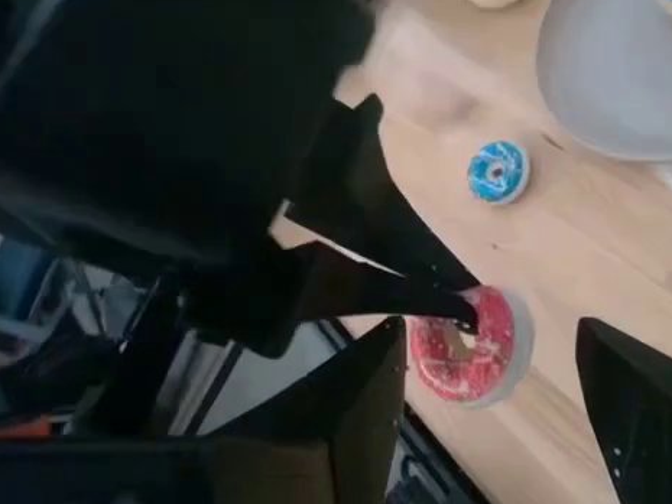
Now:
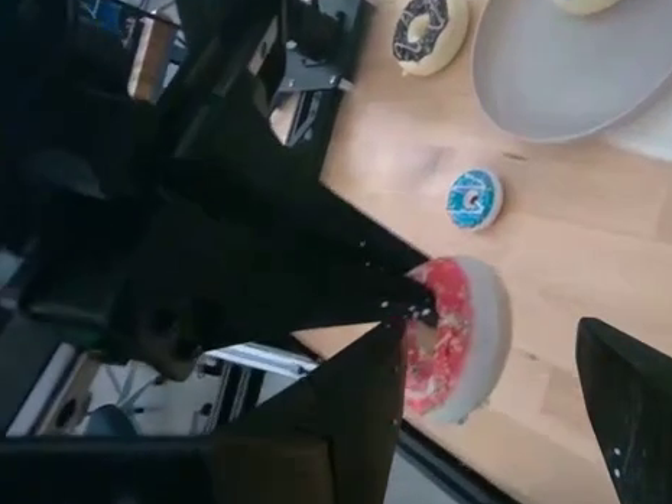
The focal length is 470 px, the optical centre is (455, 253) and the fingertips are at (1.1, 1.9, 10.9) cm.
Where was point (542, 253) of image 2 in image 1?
[550, 253]
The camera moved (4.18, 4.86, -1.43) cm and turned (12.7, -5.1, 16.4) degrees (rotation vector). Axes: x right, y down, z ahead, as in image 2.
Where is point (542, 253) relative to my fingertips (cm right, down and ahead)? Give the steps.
In image 1: (550, 253)
Lens distortion: small
With the camera's turn undone = (550, 253) rotated by (-12.7, 5.1, -16.4) degrees = (607, 324)
Disparity in y = 324 − 253 = 71 px
Pixels from centre = 324 − 253 = 71 px
Depth = (focal length × move down − pixels from centre × move ahead) / disparity = (470 × 4.86 − 71 × (-1.43)) / 71 = (2284.2 − (-101.53)) / 71 = 2385.73 / 71 = 33.6 cm
Right of the camera = (x − centre x) × depth / focal length = (542 − 455) × 33.6 / 470 = 6.2 cm
Down from the camera = (y − centre y) × depth / focal length = (253 − 253) × 33.6 / 470 = 0.0 cm
From the fingertips = (right, down, depth) − fingertips = (6.2, 0.0, 33.6) − (1.1, 1.9, 10.9) = (5.1, -1.9, 22.7) cm
If I closed now, would that point be between the fingertips? no
